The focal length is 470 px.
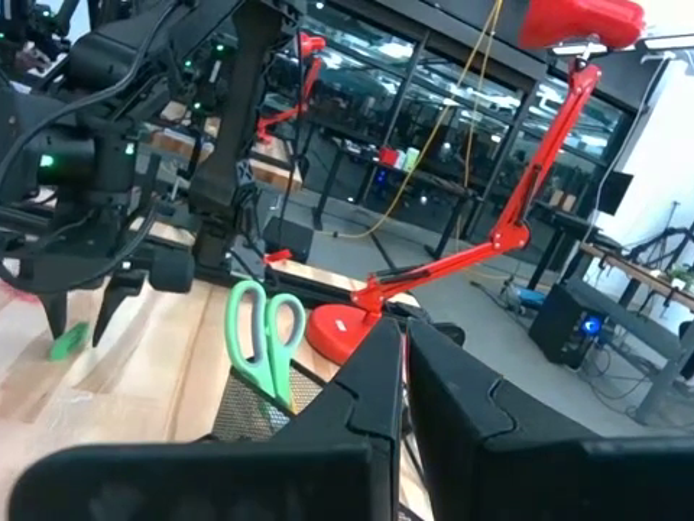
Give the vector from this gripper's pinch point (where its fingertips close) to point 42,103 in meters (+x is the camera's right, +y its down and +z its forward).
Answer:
(-0.228, -0.127, 0.226)

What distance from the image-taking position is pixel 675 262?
3325 mm

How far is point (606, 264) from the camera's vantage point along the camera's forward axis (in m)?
3.46

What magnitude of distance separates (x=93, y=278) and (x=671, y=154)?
490.8 centimetres

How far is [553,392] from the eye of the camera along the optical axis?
9.391 feet

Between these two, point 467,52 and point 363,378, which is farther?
point 467,52

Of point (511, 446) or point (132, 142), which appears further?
point (132, 142)

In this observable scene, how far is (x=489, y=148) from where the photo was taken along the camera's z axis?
4334 millimetres

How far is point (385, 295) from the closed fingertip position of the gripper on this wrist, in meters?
0.56

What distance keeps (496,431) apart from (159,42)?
43.2 cm

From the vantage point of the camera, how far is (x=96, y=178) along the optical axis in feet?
1.29

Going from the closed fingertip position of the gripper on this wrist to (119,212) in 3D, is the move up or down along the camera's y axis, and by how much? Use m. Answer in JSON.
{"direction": "up", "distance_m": 0.060}

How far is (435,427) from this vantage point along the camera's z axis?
81 millimetres

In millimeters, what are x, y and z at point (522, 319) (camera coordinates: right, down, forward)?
(1534, 509, 4024)

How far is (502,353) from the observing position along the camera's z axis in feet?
10.34

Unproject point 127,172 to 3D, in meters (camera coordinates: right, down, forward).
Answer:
(-0.187, -0.075, 0.409)

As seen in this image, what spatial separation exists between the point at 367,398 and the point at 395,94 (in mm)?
4377

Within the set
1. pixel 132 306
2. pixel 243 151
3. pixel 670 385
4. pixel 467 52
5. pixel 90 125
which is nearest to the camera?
pixel 90 125

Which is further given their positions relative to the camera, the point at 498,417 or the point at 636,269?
the point at 636,269

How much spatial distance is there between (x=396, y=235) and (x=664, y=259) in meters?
2.41

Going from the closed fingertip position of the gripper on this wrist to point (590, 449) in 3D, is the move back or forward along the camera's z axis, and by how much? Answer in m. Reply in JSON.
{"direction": "back", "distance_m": 0.071}

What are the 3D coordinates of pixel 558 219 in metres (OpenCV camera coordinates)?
(1.873, -0.364, 4.053)

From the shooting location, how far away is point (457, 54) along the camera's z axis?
4.07 meters

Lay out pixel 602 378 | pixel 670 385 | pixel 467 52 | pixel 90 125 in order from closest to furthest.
pixel 90 125 → pixel 670 385 → pixel 602 378 → pixel 467 52

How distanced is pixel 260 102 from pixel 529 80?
13.866 feet

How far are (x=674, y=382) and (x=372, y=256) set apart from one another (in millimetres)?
2374

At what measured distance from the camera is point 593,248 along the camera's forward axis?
347.6cm
